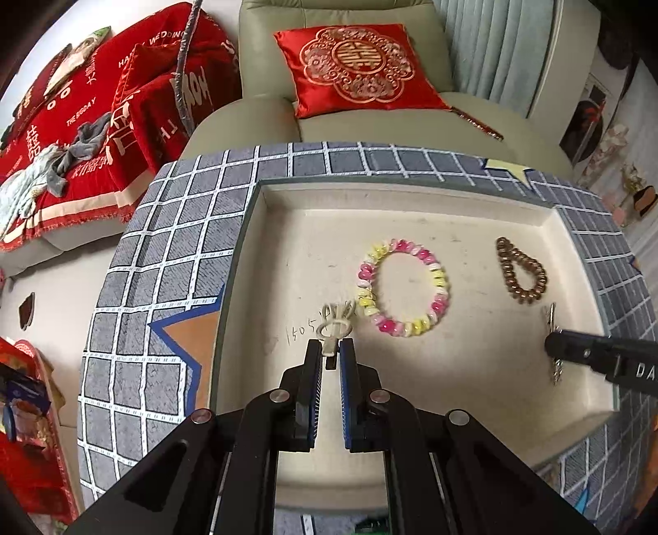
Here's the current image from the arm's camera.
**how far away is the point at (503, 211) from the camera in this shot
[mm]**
It's roughly 194 mm from the lens.

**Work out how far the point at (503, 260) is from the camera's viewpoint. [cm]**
The depth is 17.0 cm.

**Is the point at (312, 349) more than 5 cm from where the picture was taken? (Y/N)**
Y.

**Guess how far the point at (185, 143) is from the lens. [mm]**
About 515 mm.

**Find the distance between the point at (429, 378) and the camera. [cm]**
Maybe 13.9 cm.

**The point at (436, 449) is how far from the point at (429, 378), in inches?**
It's about 3.2 in.

